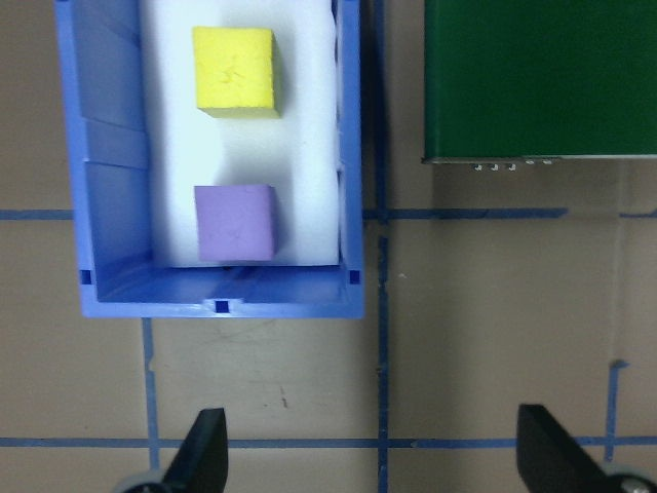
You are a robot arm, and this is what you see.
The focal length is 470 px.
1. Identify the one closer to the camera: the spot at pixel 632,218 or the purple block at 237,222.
the purple block at 237,222
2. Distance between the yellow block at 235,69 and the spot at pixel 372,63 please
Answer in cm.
about 14cm
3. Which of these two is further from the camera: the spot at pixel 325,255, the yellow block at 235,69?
the spot at pixel 325,255
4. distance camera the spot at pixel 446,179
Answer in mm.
about 461mm
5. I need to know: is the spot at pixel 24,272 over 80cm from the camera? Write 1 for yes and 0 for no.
0
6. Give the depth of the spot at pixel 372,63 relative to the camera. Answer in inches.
about 18in
